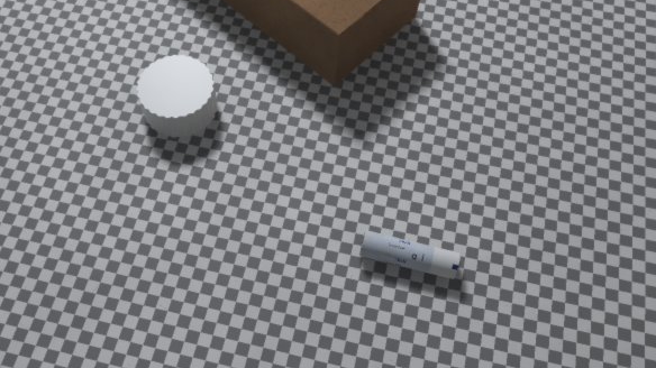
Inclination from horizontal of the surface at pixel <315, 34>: 90 degrees
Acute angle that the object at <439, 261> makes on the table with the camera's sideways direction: 14 degrees
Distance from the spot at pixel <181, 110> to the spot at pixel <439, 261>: 21.2 centimetres
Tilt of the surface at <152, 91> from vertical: 90 degrees
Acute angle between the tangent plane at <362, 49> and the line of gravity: 0 degrees
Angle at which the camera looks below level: 62 degrees
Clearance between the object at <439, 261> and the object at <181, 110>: 14.8 centimetres
